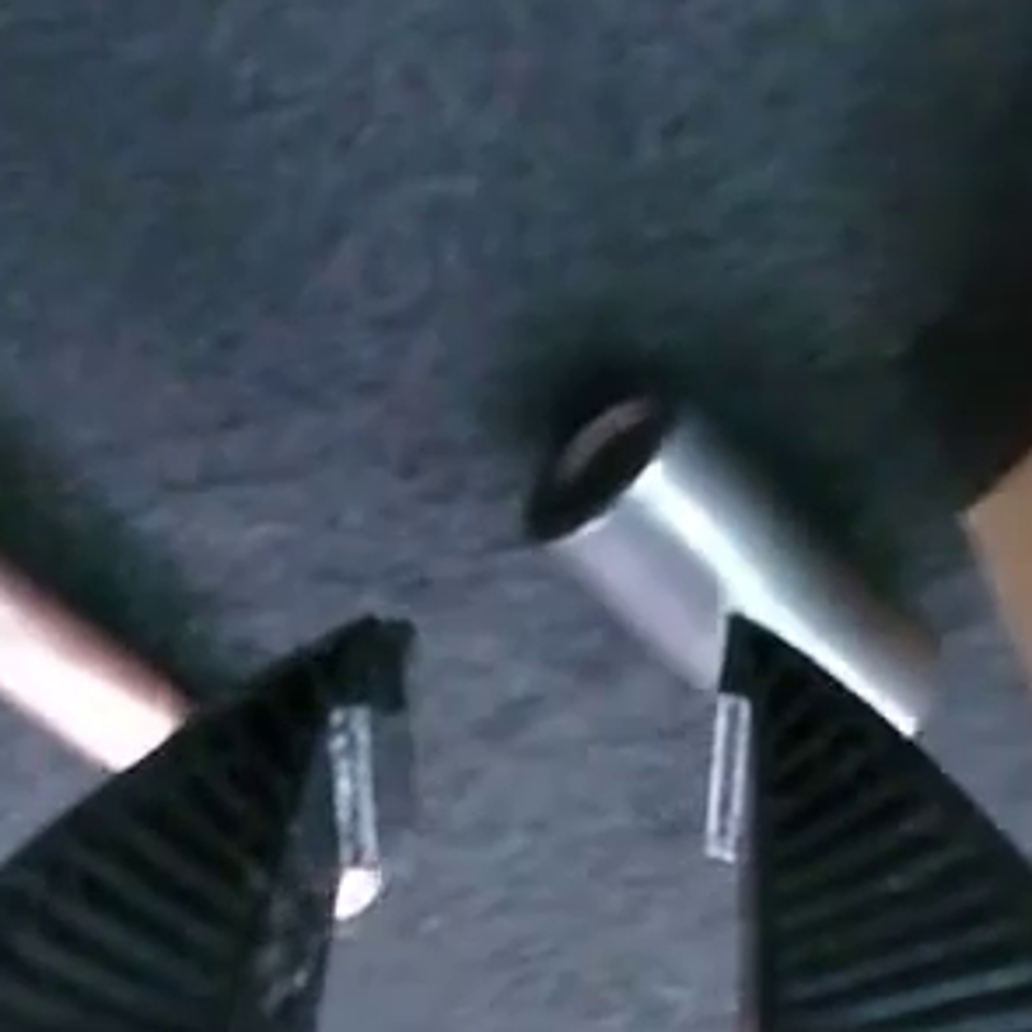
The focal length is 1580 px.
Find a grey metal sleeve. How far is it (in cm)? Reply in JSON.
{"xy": [645, 505], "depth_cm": 15.6}
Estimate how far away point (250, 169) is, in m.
0.14
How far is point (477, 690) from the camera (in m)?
0.17
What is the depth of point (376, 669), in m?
0.12
